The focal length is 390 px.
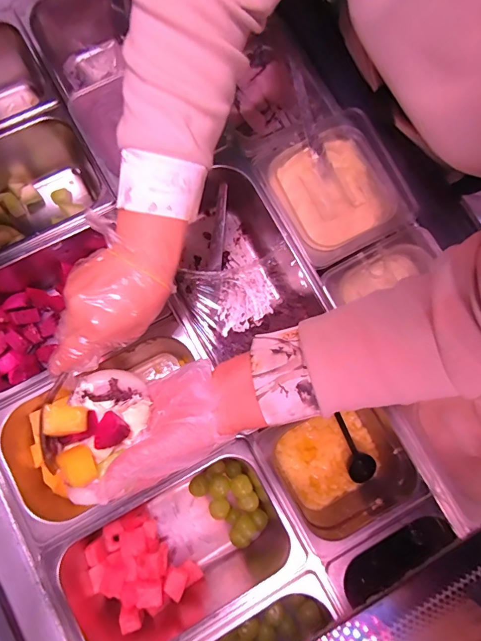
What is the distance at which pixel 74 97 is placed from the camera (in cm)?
50.7

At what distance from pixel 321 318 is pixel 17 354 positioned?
402 millimetres

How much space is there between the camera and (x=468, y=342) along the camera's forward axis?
29.1 cm

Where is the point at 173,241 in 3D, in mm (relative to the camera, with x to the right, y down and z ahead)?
(-58, -67, 331)

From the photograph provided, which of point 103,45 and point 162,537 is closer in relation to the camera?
point 162,537

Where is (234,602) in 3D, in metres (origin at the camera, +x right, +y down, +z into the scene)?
(-0.007, 0.316, 0.437)

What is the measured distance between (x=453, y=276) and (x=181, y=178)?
0.23 meters

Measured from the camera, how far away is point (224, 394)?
34.6 centimetres

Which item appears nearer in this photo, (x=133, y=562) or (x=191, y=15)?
(x=191, y=15)

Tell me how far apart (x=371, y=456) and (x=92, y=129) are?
0.60m

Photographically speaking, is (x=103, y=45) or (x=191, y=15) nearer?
(x=191, y=15)

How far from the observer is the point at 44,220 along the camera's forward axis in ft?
1.95

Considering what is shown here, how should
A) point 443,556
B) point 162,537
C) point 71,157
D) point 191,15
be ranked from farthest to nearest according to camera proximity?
point 71,157 → point 162,537 → point 443,556 → point 191,15

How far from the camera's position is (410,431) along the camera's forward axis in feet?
1.60

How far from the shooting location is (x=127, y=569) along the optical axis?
475 mm

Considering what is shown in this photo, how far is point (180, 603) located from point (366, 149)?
0.62 m

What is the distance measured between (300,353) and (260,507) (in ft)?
0.95

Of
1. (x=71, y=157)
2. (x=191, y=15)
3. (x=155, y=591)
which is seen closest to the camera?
(x=191, y=15)

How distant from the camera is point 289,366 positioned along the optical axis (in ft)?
1.11

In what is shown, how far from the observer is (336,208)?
21.72 inches

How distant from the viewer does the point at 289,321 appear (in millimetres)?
538

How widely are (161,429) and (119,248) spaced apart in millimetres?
160

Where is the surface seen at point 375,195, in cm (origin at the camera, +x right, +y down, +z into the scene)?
(18.4, -17.1, 54.8)
